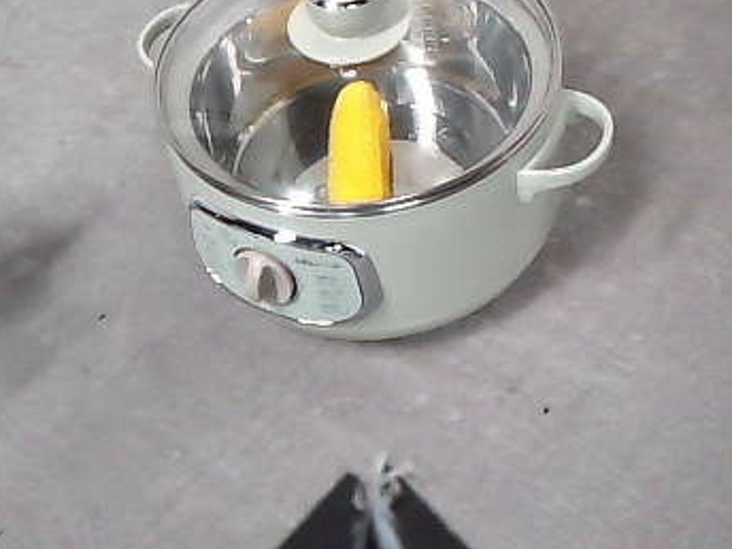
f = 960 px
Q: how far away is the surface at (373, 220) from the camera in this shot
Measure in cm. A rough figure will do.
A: 50 cm.
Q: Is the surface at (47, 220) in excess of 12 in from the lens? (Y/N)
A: Y.
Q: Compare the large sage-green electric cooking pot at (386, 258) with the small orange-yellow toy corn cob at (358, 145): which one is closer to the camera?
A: The large sage-green electric cooking pot.
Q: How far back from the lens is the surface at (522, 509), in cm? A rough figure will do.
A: 53 cm.
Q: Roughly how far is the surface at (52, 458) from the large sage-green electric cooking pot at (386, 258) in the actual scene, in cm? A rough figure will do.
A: 24 cm.
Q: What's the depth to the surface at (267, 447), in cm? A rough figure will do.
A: 57 cm.
